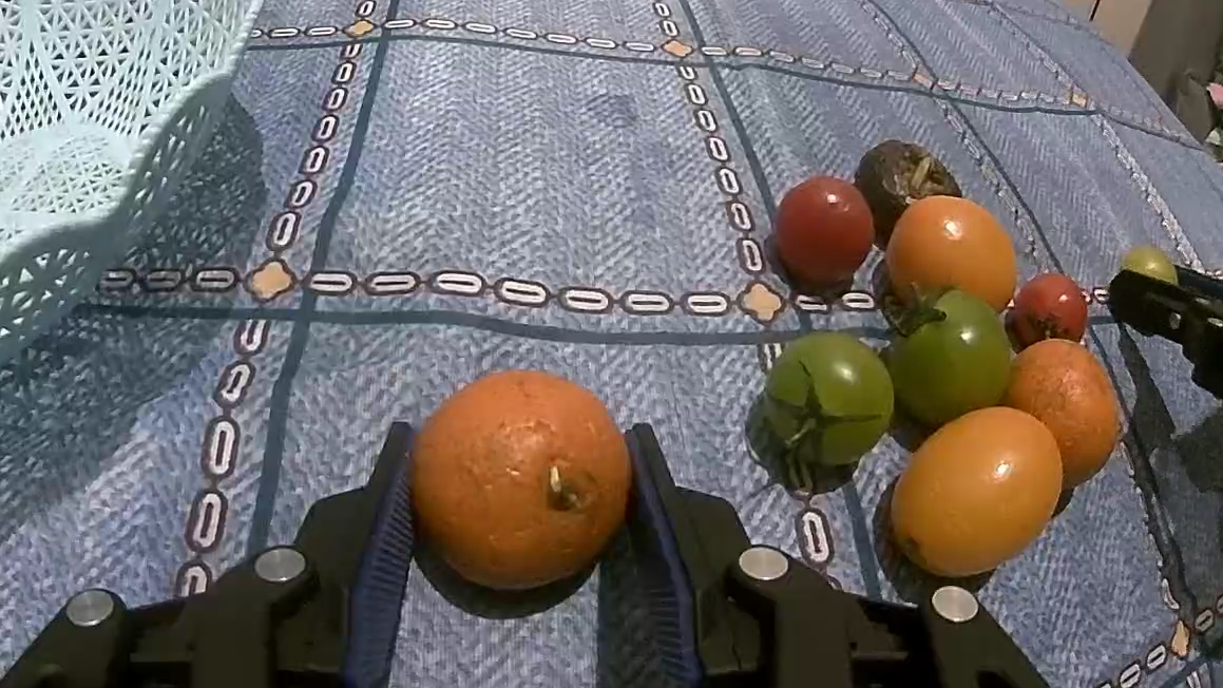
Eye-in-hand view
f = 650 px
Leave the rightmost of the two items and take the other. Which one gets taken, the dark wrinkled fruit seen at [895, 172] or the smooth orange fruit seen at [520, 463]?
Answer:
The smooth orange fruit
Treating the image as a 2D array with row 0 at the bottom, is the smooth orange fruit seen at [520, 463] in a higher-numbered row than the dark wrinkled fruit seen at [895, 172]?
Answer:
No
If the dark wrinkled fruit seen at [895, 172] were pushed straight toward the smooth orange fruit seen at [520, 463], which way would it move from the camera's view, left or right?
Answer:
Left
